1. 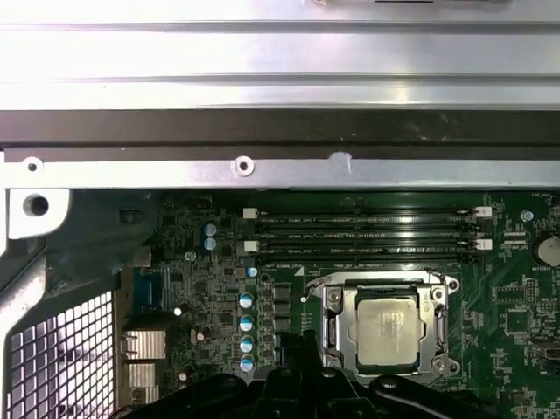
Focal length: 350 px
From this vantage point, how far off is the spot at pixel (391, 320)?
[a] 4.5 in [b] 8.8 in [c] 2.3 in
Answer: [b] 8.8 in
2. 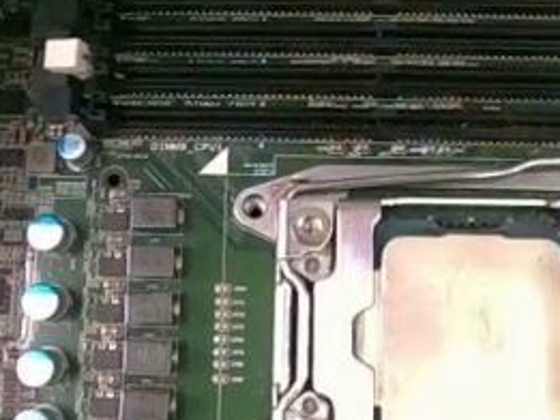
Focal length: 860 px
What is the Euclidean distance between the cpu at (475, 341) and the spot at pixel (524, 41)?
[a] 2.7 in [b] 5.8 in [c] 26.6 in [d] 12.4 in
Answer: [a] 2.7 in
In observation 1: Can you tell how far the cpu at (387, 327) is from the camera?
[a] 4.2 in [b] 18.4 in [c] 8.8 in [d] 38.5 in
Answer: [c] 8.8 in
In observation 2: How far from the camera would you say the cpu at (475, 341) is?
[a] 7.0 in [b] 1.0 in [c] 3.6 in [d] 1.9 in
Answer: [a] 7.0 in
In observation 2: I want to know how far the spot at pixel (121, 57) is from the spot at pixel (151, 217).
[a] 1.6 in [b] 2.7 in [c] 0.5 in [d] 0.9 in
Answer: [a] 1.6 in
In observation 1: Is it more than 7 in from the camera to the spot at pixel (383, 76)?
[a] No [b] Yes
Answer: [b] Yes
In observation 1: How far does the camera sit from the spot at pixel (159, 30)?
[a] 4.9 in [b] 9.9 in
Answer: [b] 9.9 in
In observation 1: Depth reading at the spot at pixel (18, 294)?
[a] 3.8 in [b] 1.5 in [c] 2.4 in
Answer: [a] 3.8 in
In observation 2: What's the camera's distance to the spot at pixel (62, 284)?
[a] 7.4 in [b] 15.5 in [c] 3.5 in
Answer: [a] 7.4 in
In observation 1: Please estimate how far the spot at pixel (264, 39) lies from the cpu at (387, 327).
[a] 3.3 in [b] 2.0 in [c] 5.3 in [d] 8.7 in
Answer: [d] 8.7 in
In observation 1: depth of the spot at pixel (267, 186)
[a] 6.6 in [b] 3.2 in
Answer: [b] 3.2 in
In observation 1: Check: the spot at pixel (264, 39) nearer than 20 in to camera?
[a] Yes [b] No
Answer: [a] Yes
